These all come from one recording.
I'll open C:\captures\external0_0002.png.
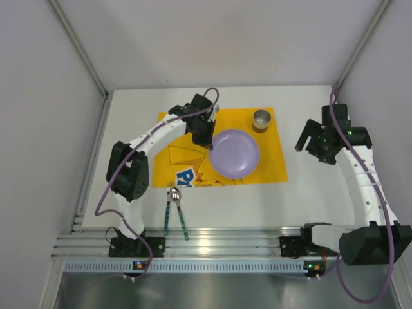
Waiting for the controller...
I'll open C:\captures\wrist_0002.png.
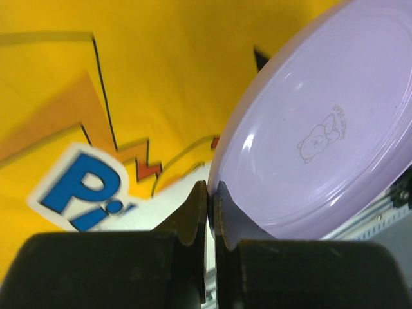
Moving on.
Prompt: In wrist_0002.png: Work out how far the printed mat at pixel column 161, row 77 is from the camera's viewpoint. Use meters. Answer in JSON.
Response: {"answer_m": 0.20}

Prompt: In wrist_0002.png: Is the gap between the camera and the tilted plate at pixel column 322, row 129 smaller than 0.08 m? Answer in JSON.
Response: {"answer": false}

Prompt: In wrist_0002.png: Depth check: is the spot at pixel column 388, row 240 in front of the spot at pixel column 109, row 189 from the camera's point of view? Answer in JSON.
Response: {"answer": false}

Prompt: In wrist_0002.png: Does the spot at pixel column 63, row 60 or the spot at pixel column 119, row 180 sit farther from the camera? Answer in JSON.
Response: {"answer": "spot at pixel column 119, row 180"}

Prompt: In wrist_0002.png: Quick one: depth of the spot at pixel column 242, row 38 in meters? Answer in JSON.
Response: {"answer_m": 0.21}

